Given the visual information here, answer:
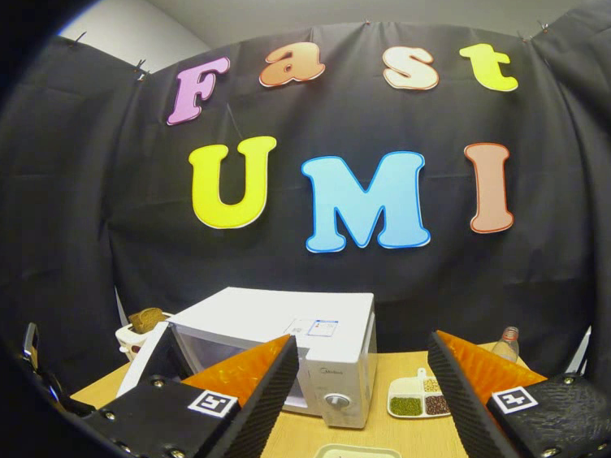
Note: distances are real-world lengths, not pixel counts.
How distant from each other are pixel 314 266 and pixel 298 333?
1.125 feet

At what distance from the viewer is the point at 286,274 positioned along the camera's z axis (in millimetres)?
760

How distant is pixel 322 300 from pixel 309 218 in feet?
0.911

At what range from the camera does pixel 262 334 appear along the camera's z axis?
406mm

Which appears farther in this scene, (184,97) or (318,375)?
(184,97)

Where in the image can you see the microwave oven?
(334,355)

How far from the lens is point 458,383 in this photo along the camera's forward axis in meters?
0.077

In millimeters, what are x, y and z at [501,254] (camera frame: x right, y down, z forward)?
(564, 88, 593)

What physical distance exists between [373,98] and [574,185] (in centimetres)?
71.2

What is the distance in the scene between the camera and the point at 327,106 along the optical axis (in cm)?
71.3

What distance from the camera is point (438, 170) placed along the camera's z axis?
0.644 metres

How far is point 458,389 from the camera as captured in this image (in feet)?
0.245

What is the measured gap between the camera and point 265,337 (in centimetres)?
39.6

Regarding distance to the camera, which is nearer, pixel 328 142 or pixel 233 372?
pixel 233 372

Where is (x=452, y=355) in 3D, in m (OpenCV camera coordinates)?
(0.068, 0.072, 0.097)

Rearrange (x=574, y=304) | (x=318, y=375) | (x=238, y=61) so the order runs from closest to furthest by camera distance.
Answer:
(x=318, y=375)
(x=574, y=304)
(x=238, y=61)

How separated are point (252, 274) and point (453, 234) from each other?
61.4 cm

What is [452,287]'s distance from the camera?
640 millimetres
